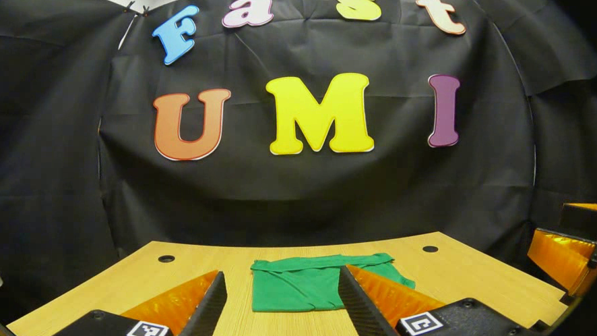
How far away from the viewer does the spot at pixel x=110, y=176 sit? Depth: 0.655 m.
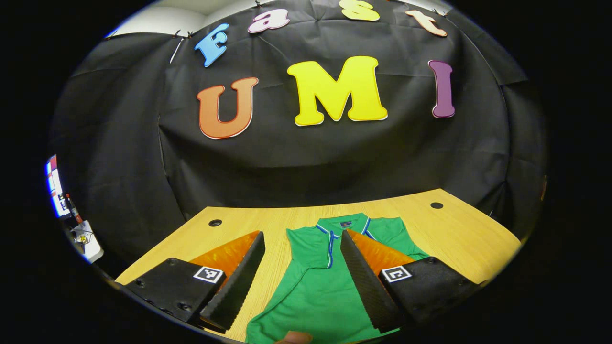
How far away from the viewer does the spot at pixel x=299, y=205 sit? Depth: 0.637 m.
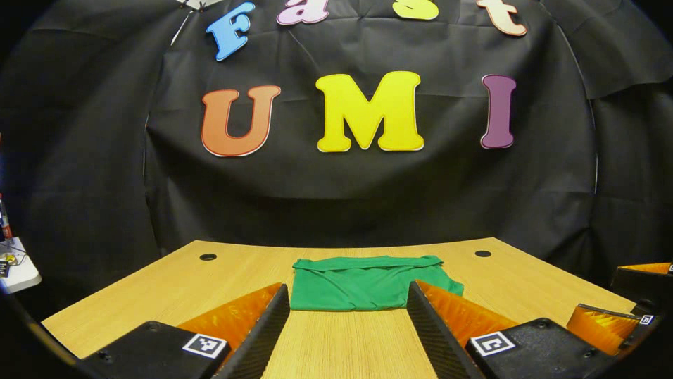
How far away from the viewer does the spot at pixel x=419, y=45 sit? Depth: 0.636 m.
